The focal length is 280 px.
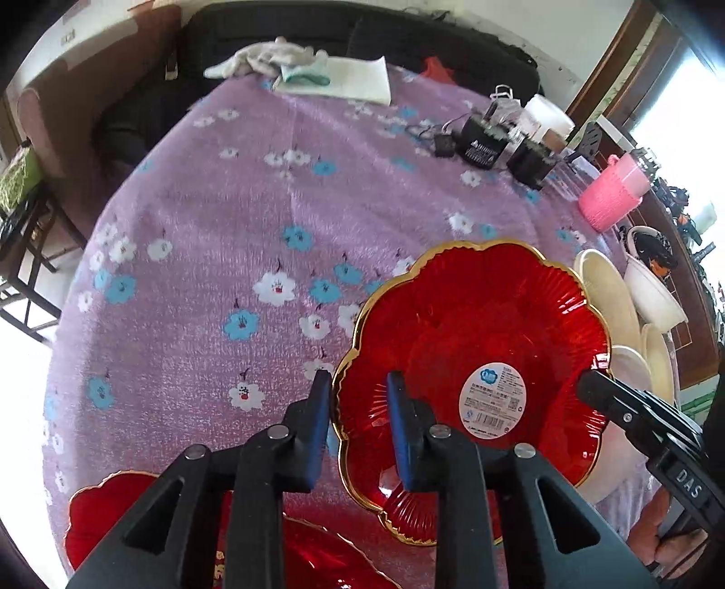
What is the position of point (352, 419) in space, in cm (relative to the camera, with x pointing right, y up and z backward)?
(-0.4, -4.9, -11.4)

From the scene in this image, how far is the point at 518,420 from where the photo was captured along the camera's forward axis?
133 millimetres

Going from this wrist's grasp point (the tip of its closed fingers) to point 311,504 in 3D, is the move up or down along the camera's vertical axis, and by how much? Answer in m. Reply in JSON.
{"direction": "down", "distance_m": 0.080}

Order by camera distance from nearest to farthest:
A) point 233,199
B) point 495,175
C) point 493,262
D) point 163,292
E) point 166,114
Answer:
point 493,262 < point 163,292 < point 233,199 < point 495,175 < point 166,114

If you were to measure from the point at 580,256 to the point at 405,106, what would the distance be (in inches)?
12.34

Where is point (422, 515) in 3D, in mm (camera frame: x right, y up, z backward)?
(28, -96, -99)

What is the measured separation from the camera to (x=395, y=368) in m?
0.13

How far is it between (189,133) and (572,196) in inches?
22.54

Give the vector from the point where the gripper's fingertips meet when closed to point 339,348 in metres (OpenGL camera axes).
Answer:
(-0.013, 0.008, -0.042)

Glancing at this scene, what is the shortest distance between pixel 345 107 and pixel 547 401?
0.38 meters

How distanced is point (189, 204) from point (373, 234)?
15.3cm

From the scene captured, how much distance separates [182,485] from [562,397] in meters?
0.18

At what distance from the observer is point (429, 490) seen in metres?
0.06

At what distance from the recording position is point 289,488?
0.206 ft

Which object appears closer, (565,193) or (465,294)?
(465,294)

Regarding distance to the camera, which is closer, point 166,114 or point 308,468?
point 308,468

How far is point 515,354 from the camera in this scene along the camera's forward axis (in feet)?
0.46

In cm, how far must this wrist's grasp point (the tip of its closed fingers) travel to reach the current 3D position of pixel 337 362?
4.1

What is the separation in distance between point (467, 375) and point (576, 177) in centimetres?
54.7

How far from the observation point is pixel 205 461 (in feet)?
0.20

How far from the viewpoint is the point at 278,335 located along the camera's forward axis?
0.17 metres

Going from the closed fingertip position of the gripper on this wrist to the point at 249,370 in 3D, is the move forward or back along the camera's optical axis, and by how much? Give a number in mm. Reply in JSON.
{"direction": "forward", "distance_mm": 24}

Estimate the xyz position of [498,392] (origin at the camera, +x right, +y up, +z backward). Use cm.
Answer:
(7.6, -4.8, -13.6)

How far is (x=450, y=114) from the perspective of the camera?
0.35 meters

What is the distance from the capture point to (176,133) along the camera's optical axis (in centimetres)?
22.0

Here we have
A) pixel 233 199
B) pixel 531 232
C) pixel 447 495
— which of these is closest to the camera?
pixel 447 495

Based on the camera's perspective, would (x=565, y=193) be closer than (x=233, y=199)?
No
